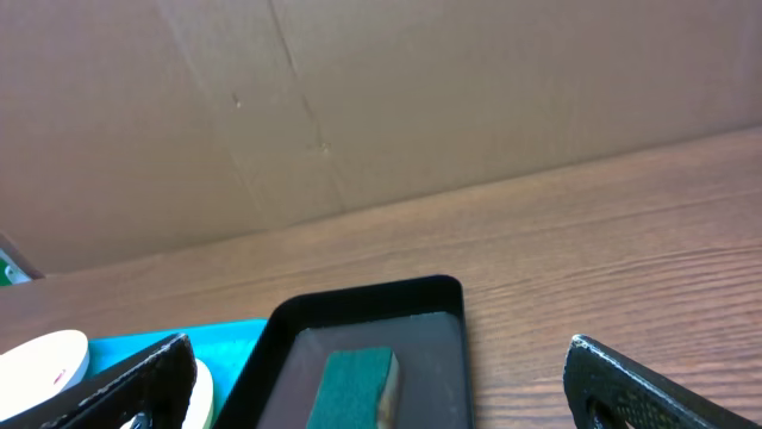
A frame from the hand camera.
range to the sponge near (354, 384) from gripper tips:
21.3 cm
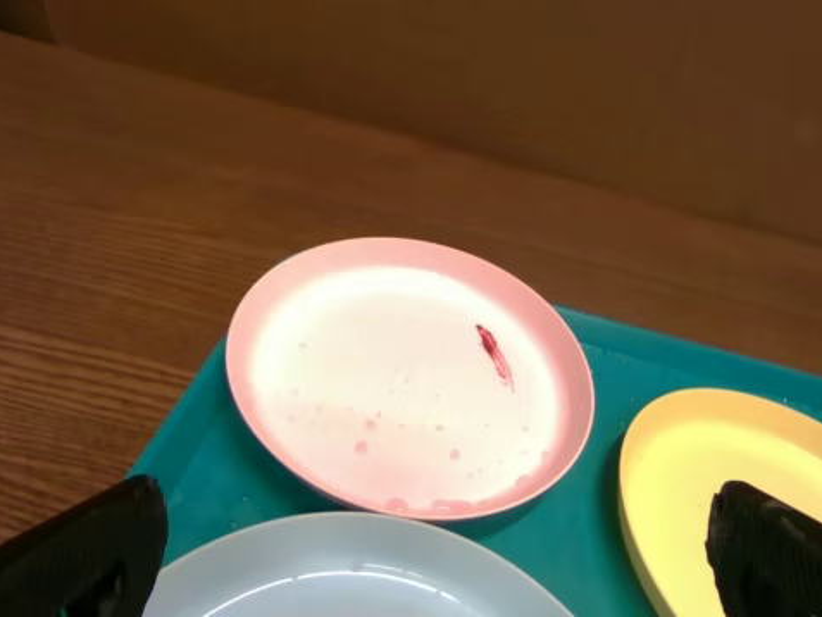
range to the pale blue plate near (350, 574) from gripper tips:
13.3 cm
